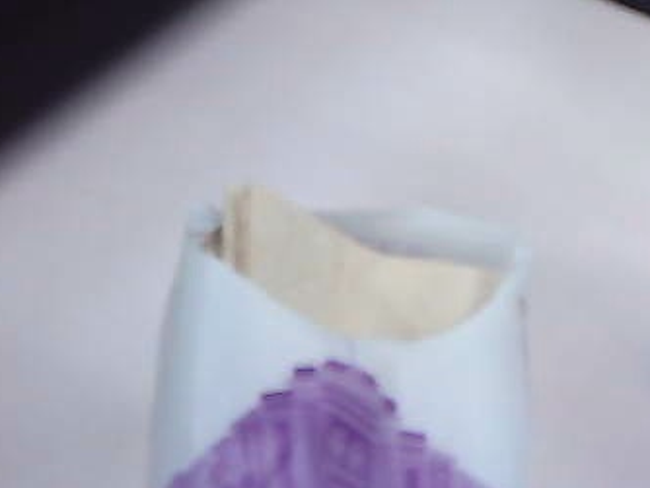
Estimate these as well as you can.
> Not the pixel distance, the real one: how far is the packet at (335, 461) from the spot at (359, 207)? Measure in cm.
16.7 cm
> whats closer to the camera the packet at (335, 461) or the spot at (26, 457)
The packet at (335, 461)
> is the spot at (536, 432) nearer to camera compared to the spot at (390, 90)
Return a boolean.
True
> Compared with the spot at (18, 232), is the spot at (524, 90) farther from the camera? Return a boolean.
True
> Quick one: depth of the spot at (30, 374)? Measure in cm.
22.3 cm
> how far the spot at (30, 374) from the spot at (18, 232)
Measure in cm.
4.5 cm
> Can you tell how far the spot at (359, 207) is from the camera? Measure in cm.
25.5 cm
